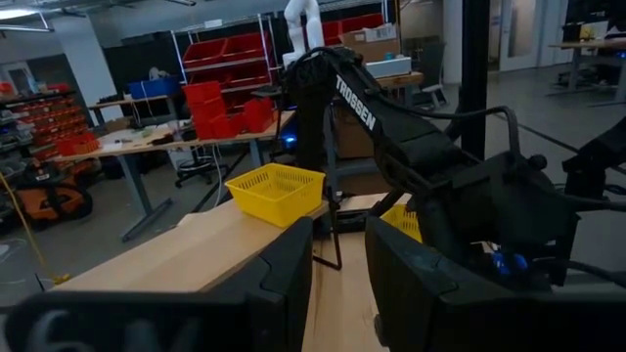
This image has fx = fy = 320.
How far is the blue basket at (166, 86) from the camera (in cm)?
366.1
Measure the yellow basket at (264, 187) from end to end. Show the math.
Physical size: about 16.2 cm
Edge pixels: (226, 185), (319, 203)
Apparent size = sqrt((319 - 226)^2 + (203 - 185)^2) = 95 px
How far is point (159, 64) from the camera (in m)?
4.56
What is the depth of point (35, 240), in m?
2.91
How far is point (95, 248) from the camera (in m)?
2.59
